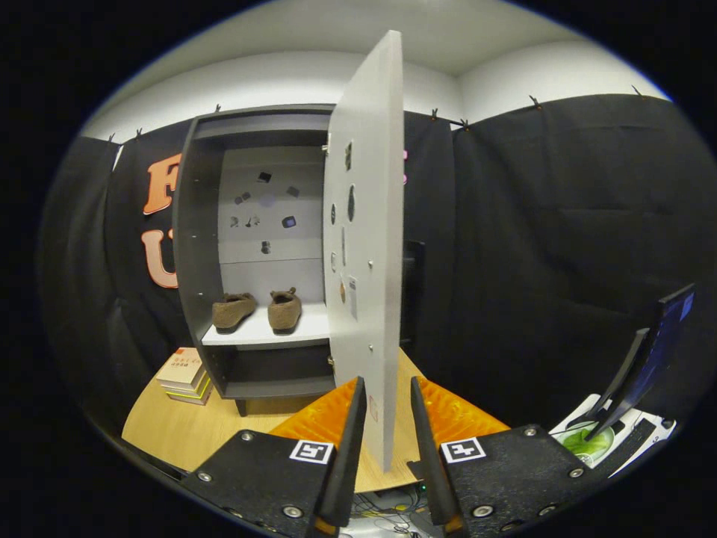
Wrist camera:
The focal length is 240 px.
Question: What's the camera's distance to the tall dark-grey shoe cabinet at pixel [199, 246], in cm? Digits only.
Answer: 59.3

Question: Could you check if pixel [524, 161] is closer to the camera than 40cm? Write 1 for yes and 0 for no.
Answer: 0

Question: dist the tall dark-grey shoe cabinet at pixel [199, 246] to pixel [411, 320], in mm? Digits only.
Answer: 1144

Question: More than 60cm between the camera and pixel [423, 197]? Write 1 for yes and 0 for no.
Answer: 1

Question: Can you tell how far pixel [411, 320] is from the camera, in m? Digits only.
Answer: 1.348

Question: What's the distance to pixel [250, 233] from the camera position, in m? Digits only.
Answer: 0.755

